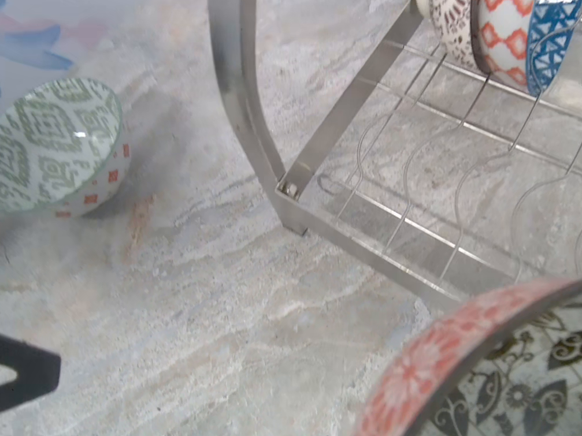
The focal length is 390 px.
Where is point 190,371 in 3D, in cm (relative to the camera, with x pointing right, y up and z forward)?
(-6.8, -10.1, 27.9)

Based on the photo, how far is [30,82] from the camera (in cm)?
51.1

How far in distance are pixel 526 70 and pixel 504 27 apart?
1.11 inches

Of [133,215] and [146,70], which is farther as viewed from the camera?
[146,70]

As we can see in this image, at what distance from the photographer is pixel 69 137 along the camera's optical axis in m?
0.383

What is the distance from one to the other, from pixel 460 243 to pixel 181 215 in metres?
0.224

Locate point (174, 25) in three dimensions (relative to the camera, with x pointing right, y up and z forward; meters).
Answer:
(-0.121, 0.193, 0.454)

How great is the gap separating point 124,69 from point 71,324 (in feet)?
0.826

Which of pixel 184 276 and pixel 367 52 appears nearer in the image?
pixel 184 276

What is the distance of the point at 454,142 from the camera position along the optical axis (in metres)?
0.305

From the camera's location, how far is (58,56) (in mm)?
521

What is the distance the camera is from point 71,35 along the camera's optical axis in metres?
0.522

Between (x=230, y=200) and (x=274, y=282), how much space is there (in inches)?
3.17

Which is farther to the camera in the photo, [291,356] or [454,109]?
[454,109]

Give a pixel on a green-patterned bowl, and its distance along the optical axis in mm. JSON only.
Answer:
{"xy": [51, 146], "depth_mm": 380}

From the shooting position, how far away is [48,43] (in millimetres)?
507

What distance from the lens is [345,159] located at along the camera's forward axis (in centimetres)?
32.4

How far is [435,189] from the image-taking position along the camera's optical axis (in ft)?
0.956
